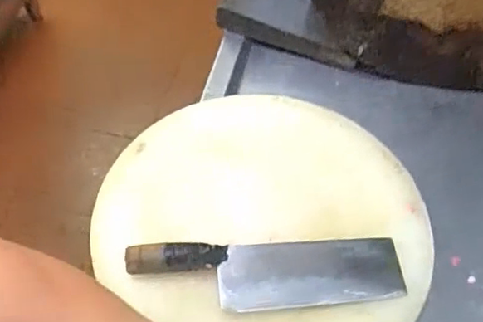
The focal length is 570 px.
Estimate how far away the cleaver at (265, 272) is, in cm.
61.9
